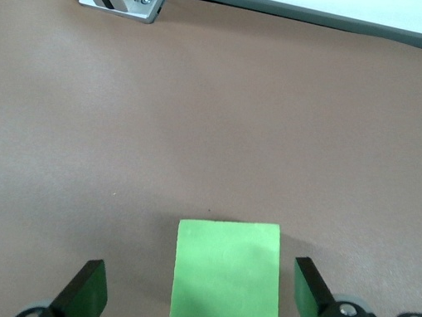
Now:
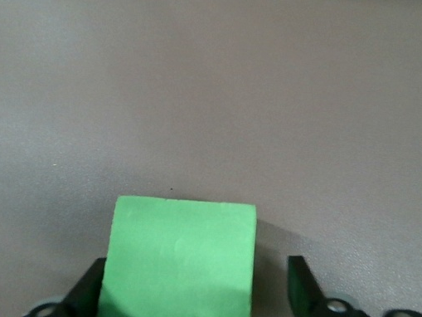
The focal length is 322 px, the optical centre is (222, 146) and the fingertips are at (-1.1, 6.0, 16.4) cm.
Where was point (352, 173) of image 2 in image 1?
[351, 192]
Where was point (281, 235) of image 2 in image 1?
[297, 243]
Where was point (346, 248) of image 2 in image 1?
[349, 252]
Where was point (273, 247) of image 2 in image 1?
[290, 253]
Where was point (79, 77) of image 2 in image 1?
[128, 121]
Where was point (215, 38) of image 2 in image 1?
[237, 86]
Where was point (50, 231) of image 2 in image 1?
[115, 248]
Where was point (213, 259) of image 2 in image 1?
[252, 263]
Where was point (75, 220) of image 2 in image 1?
[135, 238]
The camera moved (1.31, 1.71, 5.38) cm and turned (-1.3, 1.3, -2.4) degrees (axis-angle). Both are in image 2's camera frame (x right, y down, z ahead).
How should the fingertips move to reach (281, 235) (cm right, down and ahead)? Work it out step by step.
In image 1: (297, 243)
Lens distortion: small
Corrected for the turn = (297, 243) rotated by (1.3, -1.3, 2.4) degrees = (285, 237)
Shift in x = 285 - 281 = 4 px, too small to triangulate
Depth by eye ≈ 18.3 cm
Right of the camera = (x - centre x) × depth / focal length = (281 - 222) × 18.3 / 322 = 3.4 cm
Down from the camera = (y - centre y) × depth / focal length = (235 - 146) × 18.3 / 322 = 5.1 cm
From the fingertips = (right, down, depth) - fingertips = (3.4, 5.1, 18.3) - (-1.1, 6.0, 16.4) = (4.5, -0.9, 1.9) cm
Between the fingers? no
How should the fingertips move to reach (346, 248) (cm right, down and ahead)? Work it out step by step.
In image 1: (349, 252)
Lens distortion: small
Corrected for the turn = (349, 252) rotated by (1.3, -1.3, 2.4) degrees = (335, 248)
Shift in x = 335 - 346 = -11 px
Pixels from centre = 335 - 222 = 113 px
Depth = (focal length × move right - pixels from centre × move ahead) / shift = (322 × 1.31 - 113 × 5.38) / (-11) = (421.82 - 607.94) / (-11) = -186.12 / (-11) = 16.9 cm
Right of the camera = (x - centre x) × depth / focal length = (346 - 222) × 16.9 / 322 = 6.5 cm
Down from the camera = (y - centre y) × depth / focal length = (248 - 146) × 16.9 / 322 = 5.4 cm
From the fingertips = (right, down, depth) - fingertips = (6.5, 5.4, 16.9) - (-1.1, 6.0, 16.4) = (7.6, -0.6, 0.5) cm
Between the fingers? no
